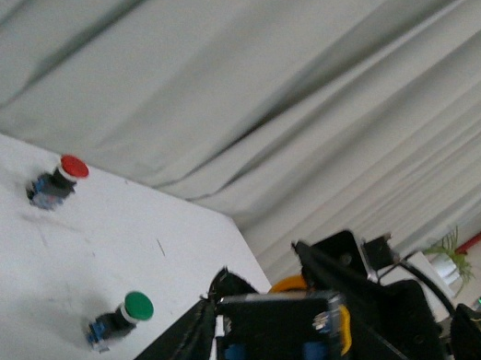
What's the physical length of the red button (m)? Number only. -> 0.084
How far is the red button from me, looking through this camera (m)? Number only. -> 0.467
